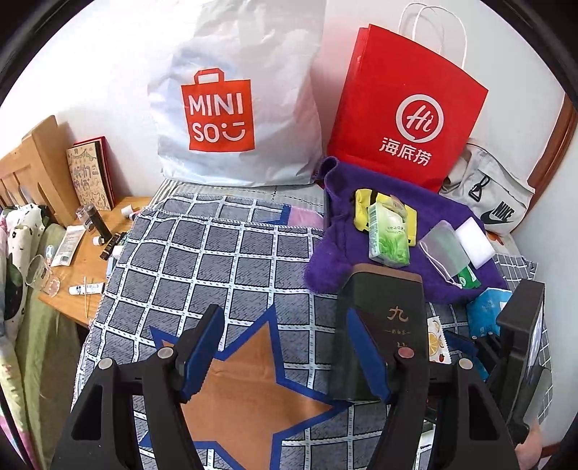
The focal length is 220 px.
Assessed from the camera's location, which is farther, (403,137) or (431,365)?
(403,137)

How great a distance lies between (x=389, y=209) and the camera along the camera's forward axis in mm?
261

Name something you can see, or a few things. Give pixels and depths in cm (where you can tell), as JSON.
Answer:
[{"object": "checked blanket", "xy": [217, 253], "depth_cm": 25.1}, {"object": "dark green box", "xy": [379, 325]}, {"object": "purple towel", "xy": [415, 268]}]

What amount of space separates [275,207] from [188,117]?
0.168m

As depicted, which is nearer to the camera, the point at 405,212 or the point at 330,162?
the point at 405,212

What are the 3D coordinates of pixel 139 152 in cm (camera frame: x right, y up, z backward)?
(-36.8, 24.9, -43.0)

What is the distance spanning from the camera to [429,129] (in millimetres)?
259

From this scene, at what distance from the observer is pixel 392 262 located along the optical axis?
24.1 centimetres

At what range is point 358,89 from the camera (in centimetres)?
23.7

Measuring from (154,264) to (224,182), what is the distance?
6.00 inches

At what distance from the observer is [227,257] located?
0.816 ft

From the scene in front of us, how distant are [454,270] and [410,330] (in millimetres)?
192

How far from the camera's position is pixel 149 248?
233 millimetres

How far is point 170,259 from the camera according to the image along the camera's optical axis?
0.234 meters

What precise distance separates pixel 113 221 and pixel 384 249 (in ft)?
2.068

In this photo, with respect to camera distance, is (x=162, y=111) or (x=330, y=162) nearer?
(x=162, y=111)

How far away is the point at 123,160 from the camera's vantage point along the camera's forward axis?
1.449 ft

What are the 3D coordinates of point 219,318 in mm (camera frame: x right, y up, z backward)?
(-34, -34, -106)
